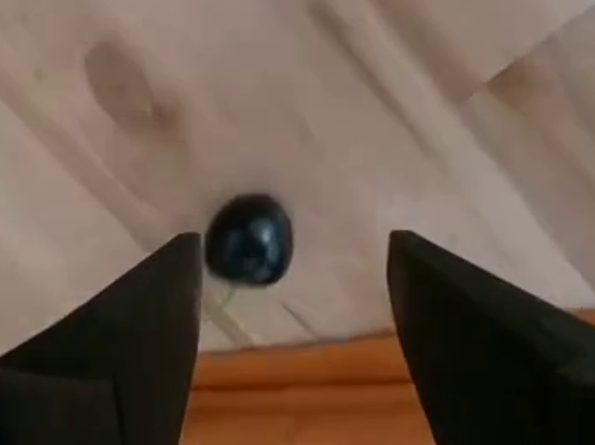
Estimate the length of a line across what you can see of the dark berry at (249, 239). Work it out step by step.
Physical size ≈ 2.5 cm
Opposite edges: (249, 195), (249, 286)
Size in pixels = 286 − 195 = 91 px
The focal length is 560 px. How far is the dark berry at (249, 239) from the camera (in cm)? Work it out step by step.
Depth = focal length × physical size / size in pixels = 560 × 2.5 / 91 = 15.4 cm
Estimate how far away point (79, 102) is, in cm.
16.0
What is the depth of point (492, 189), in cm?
14.8
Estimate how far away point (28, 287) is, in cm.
18.1
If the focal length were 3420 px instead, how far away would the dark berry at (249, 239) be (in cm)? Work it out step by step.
Depth = focal length × physical size / size in pixels = 3420 × 2.5 / 91 = 94.0 cm
